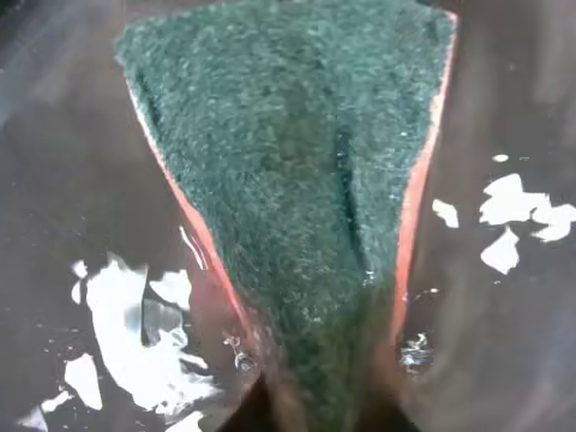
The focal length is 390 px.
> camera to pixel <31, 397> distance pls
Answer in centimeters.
Around 10.1 cm.
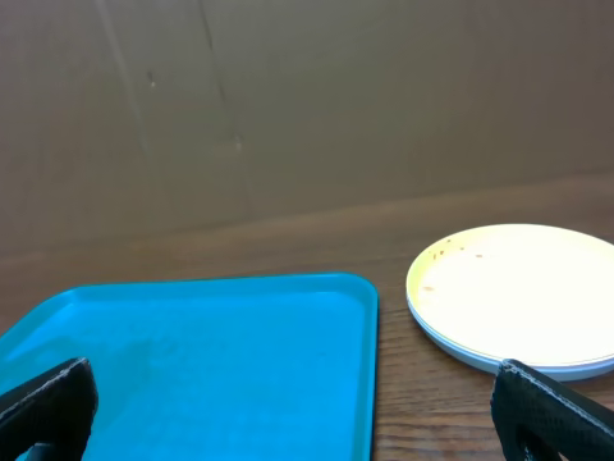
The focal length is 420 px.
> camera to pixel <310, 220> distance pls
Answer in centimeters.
Around 60.7 cm.
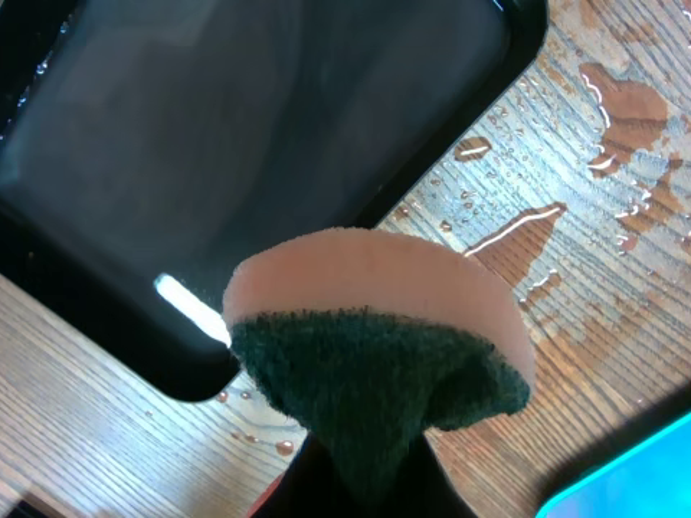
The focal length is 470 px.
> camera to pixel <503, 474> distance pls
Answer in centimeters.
Around 30.8 cm.
